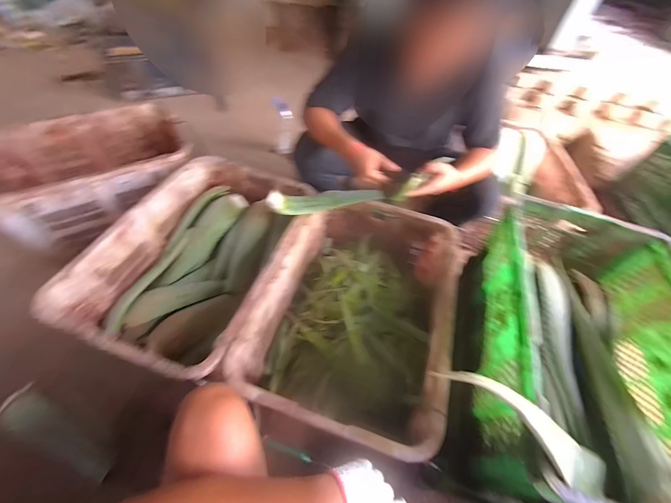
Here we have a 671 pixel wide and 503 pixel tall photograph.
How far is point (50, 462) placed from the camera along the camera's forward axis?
1.170 m

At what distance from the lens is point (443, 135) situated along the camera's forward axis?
38.78 inches

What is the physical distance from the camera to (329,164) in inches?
42.01

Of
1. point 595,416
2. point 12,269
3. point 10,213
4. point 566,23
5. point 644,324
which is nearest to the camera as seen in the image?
point 595,416

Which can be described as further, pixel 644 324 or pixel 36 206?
pixel 36 206

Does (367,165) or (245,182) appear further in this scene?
(245,182)

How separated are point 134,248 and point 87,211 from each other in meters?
0.332

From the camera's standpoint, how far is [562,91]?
1.785 meters

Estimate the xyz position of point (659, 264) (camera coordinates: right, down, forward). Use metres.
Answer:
(0.816, 0.032, 0.721)

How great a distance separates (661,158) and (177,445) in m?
1.868

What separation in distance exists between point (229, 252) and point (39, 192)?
62.1cm

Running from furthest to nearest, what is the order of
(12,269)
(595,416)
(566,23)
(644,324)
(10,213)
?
(566,23), (12,269), (10,213), (644,324), (595,416)

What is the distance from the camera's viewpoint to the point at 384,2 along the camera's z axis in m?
0.905

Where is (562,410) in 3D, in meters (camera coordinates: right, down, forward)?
(0.514, 0.362, 0.650)

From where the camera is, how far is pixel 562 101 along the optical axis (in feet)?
5.956

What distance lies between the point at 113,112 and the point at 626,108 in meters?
2.794

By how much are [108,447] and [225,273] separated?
56.1 cm

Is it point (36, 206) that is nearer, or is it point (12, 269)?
point (36, 206)

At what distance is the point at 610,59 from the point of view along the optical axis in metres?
1.752

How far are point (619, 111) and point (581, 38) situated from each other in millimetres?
517

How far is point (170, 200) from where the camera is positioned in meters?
0.971

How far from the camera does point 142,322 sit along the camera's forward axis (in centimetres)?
85.2

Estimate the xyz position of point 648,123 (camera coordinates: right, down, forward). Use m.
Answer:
(1.914, -0.786, 1.750)
